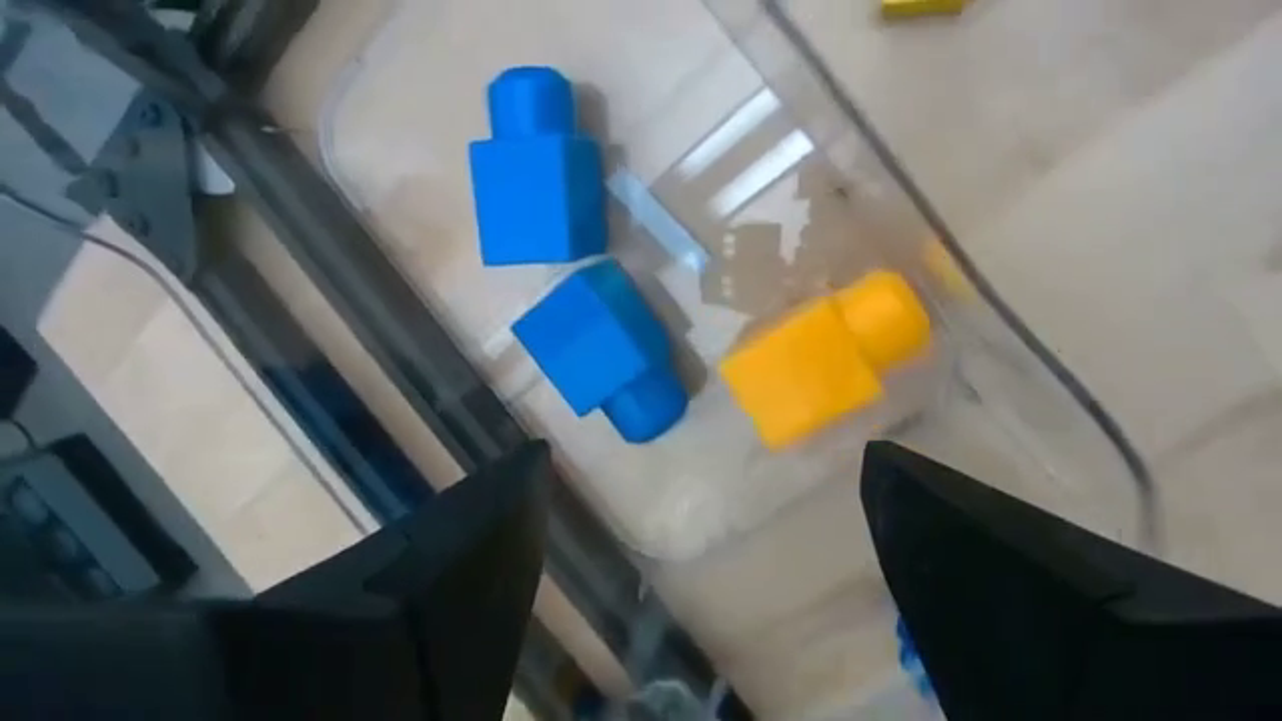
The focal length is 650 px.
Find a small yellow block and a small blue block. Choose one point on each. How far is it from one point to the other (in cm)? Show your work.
Small yellow block: pixel (798, 373), depth ≈ 18.8 cm
Small blue block: pixel (593, 337), depth ≈ 20.4 cm
Difference across the image ≈ 6.2 cm
Depth difference = 20.4 - 18.8 = 1.6 cm
Total distance = √(difference across the image² + depth difference²) = √(6.2² + 1.6²) = 6.4 cm
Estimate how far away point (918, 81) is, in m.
0.190
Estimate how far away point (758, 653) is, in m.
0.259
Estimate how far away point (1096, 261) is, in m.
0.190
